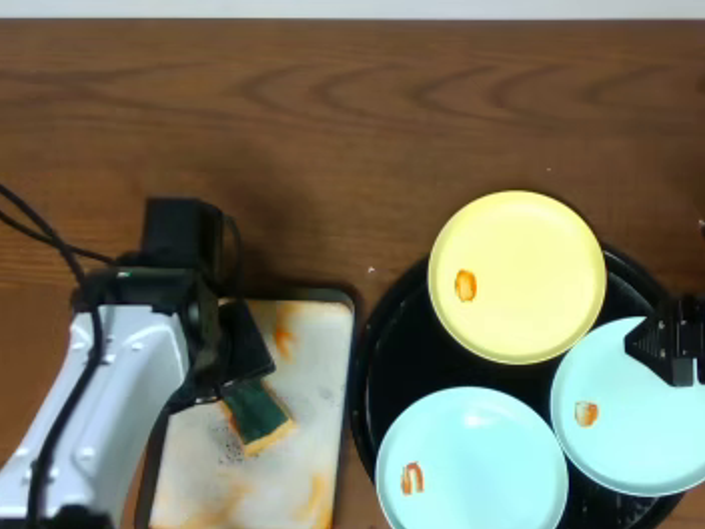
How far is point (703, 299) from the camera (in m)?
0.64
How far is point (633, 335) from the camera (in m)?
0.72
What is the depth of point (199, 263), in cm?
67.2
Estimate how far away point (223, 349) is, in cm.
73.4
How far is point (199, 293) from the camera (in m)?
0.62
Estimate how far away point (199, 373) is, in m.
0.74
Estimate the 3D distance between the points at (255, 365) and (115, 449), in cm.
28.5
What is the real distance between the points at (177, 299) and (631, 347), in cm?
34.9
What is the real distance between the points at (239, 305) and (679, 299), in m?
0.37
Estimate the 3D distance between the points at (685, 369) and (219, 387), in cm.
38.7
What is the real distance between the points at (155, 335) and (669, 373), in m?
0.36
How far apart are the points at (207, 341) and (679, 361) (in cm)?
33.7
